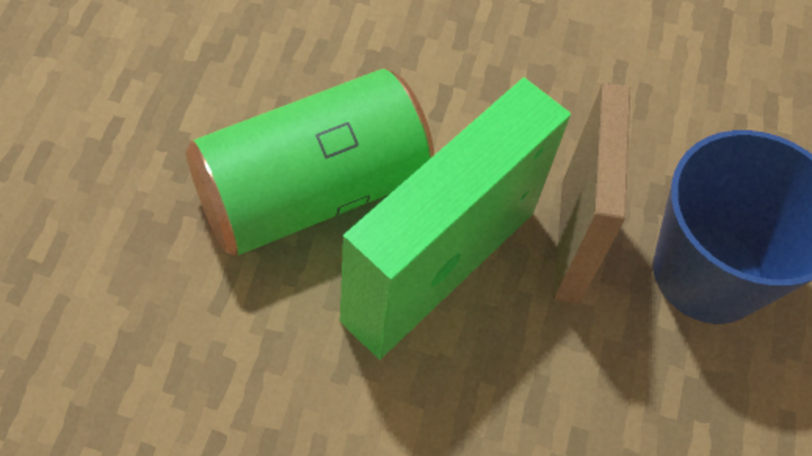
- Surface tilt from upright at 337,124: 84°
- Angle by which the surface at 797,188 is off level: 81°
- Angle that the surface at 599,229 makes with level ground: 90°
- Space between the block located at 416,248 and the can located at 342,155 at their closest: 2 centimetres
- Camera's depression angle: 63°
